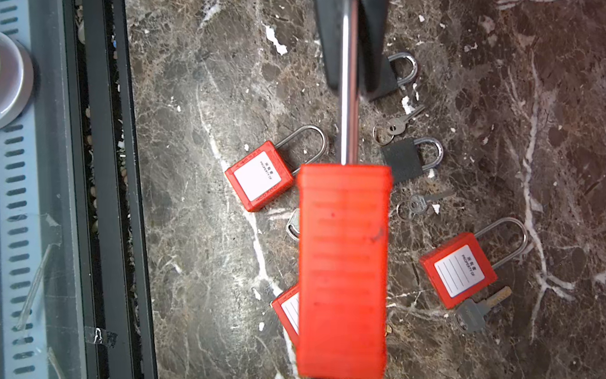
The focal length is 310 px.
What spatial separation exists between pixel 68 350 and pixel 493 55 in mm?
440

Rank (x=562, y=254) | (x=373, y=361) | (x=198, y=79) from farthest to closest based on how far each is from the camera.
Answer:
1. (x=198, y=79)
2. (x=562, y=254)
3. (x=373, y=361)

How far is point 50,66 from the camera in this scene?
31.4 centimetres

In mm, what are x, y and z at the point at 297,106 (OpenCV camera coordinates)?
(-3, -70, 277)

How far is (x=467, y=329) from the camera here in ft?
0.79

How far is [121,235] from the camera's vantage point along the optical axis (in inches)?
11.64

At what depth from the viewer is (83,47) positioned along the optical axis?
1.055 ft

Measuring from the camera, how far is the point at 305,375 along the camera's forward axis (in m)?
0.07

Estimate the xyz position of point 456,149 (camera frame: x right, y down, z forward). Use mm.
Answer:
(134, -33, 252)

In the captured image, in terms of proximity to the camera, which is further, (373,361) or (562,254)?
(562,254)

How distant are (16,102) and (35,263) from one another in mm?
134

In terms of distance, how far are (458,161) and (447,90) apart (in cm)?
6.0

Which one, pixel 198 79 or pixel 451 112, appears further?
pixel 198 79

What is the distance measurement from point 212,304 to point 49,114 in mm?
222

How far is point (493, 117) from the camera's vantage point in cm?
24.9

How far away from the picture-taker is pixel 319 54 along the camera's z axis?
277 millimetres

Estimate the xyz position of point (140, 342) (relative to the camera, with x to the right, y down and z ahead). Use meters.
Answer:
(-0.138, 0.124, 0.292)

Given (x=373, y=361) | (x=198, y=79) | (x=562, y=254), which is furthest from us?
(x=198, y=79)

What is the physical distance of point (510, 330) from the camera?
236 millimetres

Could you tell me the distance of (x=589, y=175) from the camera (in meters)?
0.23

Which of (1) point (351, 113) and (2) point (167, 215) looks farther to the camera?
(2) point (167, 215)

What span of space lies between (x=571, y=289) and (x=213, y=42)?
1.218 ft

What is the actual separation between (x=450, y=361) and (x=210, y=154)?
25.2 centimetres
